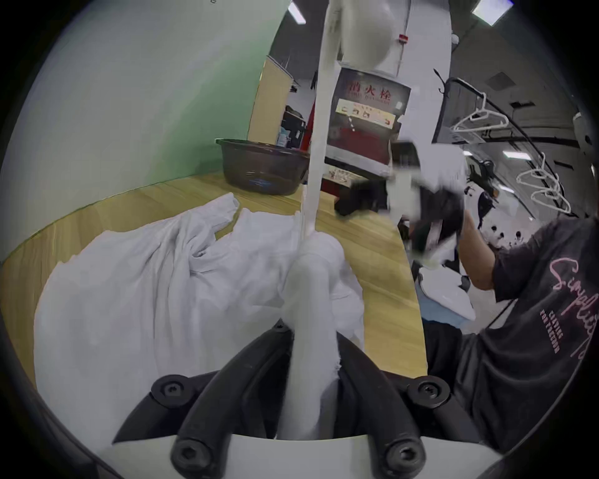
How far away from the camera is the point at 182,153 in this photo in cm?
50.4

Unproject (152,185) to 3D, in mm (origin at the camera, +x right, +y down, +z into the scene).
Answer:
(-489, -185, 441)

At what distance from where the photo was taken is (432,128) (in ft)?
3.504

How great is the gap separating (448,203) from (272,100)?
3.589ft

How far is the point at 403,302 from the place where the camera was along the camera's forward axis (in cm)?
26.6

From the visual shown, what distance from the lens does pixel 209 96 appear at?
470 mm

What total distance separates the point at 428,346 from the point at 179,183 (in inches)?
33.38

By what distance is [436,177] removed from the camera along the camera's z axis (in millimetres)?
157

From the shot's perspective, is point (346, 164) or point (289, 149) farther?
point (346, 164)

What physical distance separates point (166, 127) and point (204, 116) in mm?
168

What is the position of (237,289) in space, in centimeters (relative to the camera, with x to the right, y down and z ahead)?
(-7.8, 6.1, 20.7)

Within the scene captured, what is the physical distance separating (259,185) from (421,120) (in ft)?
5.088

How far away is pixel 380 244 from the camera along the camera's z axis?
449 millimetres

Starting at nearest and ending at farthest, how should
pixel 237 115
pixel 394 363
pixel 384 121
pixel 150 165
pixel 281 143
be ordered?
1. pixel 394 363
2. pixel 150 165
3. pixel 237 115
4. pixel 384 121
5. pixel 281 143

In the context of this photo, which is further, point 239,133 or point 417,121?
point 417,121

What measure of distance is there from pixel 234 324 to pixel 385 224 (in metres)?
0.630

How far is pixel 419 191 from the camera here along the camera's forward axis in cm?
16.5

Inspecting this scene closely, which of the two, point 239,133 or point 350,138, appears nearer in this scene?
point 239,133

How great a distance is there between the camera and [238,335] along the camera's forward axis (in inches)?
6.18

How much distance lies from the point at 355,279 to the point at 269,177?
410 mm

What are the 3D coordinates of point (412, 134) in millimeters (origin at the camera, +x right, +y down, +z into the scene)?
(971, -910, 1155)

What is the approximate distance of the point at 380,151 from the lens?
1.136 m

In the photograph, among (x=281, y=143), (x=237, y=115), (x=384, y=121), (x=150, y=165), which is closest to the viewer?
(x=150, y=165)
